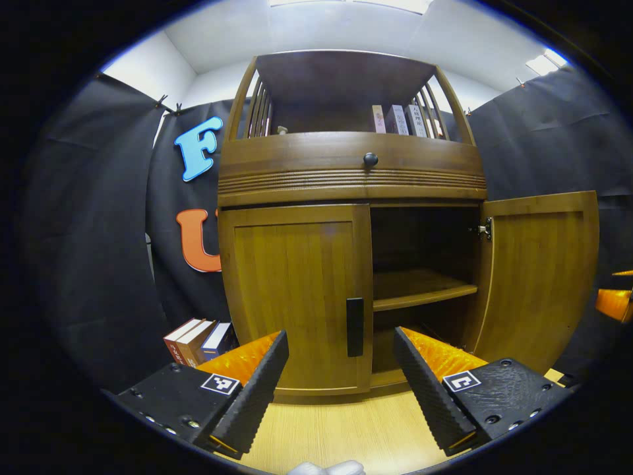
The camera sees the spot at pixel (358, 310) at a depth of 14.1 inches.
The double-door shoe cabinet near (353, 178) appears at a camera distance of 13.4 inches.
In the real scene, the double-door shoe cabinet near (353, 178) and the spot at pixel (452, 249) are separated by 14.3 inches, point to point.
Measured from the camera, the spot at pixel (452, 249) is 18.8 inches away.
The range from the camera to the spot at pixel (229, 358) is 3.9 inches.
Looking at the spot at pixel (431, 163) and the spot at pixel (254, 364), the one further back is the spot at pixel (431, 163).
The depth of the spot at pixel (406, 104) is 23.8 inches.
